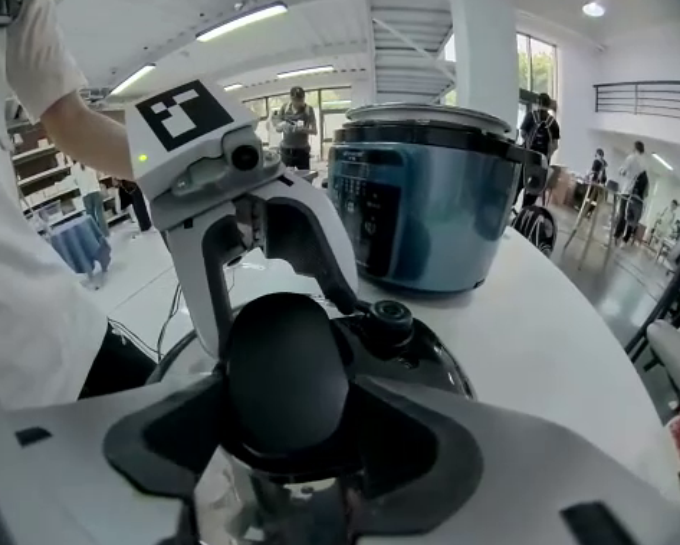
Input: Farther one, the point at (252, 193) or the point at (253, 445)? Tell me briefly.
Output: It would be the point at (252, 193).
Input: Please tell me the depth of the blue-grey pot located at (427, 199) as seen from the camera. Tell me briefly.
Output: Somewhere near 200 mm.
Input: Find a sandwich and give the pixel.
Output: No sandwich in view, so I can't say.
